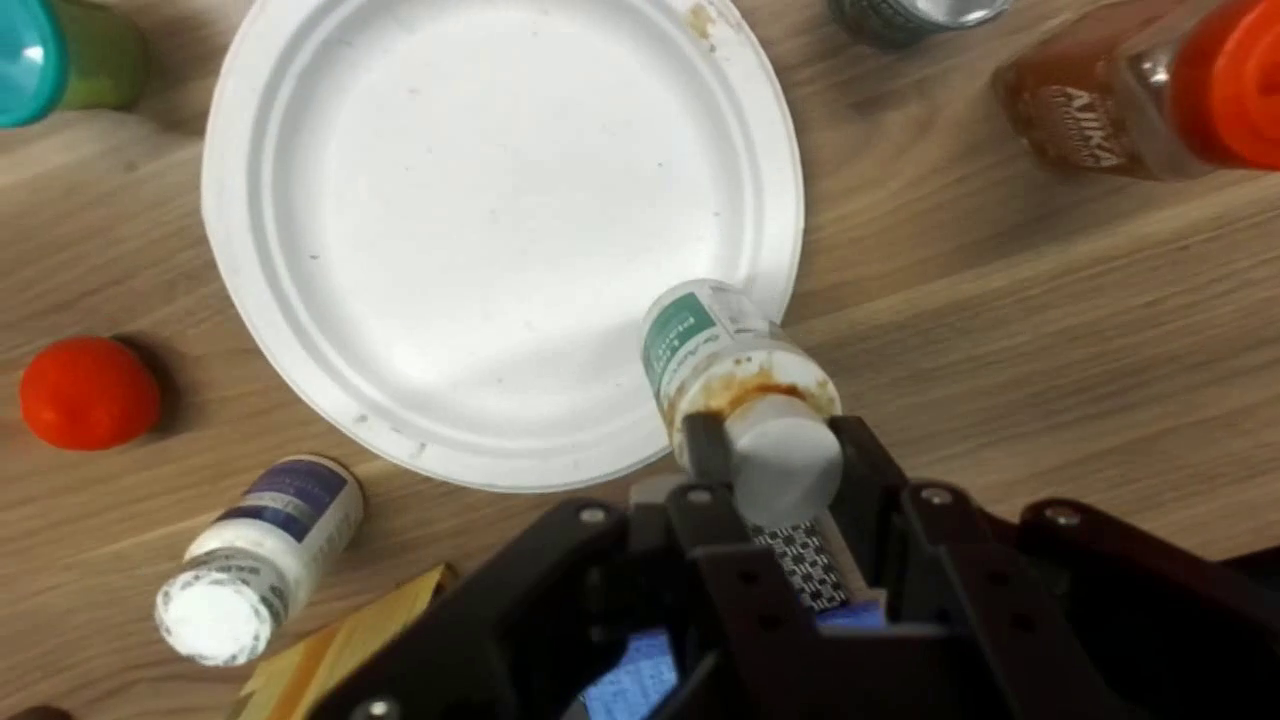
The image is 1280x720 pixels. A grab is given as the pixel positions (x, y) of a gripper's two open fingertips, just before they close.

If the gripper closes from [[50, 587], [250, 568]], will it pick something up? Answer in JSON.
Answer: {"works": false, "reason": "finger_hits_object"}

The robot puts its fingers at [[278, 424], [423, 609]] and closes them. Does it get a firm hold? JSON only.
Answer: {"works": false, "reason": "misses"}

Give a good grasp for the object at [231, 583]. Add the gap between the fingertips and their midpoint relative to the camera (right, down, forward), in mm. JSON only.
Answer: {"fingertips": [[181, 512], [329, 612]], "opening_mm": 65, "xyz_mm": [-145, 75, 276]}

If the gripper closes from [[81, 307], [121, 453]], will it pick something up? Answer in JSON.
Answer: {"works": true}

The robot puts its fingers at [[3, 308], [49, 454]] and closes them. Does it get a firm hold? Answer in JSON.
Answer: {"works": false, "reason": "misses"}

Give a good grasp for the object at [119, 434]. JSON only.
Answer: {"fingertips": [[54, 310], [163, 451]]}

